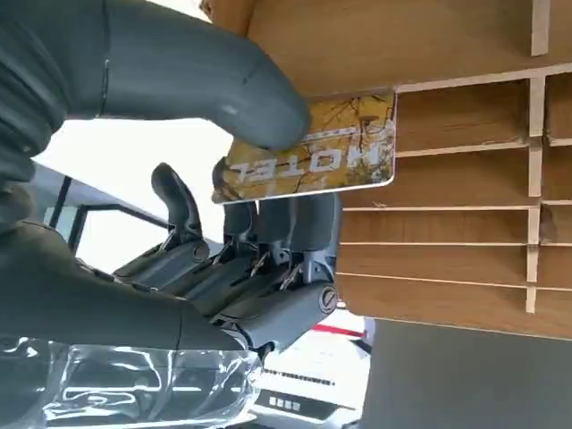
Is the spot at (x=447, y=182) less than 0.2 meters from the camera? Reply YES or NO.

YES.

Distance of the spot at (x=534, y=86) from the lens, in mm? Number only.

99

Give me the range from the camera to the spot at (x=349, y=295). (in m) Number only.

0.215

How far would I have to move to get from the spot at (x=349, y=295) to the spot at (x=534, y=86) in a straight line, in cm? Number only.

14.4

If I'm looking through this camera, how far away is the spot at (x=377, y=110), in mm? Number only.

109

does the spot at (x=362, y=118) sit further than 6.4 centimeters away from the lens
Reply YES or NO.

YES.

